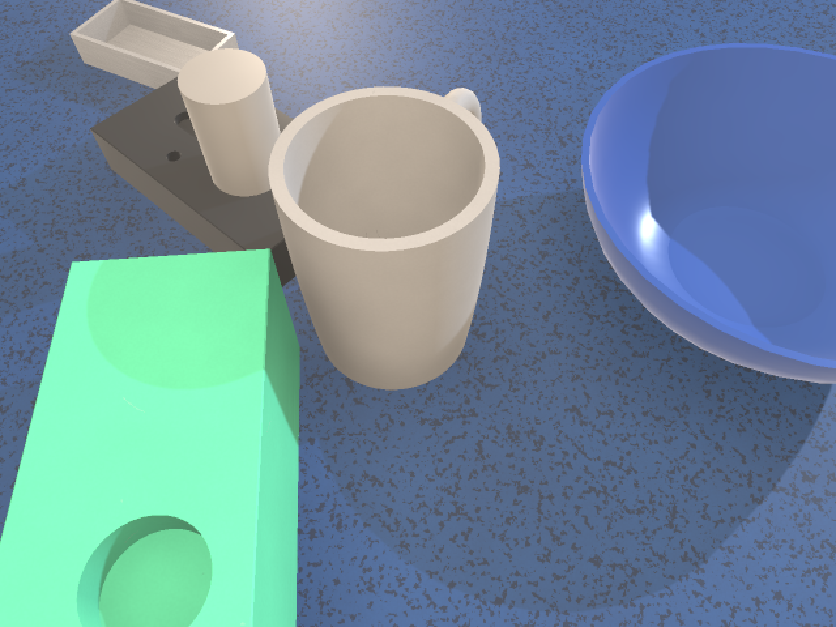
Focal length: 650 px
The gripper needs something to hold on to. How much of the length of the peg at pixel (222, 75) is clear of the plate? 4.9 cm
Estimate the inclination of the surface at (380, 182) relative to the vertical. 2 degrees
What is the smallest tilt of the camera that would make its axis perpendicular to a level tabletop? 33 degrees
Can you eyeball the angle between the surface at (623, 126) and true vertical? 25 degrees
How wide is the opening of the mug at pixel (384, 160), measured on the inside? 6.1 cm
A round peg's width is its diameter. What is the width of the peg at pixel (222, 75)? 3.4 cm
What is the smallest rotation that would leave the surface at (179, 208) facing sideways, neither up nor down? 1 degree
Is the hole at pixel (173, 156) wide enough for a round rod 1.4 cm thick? No
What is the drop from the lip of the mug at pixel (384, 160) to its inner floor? 8.9 cm
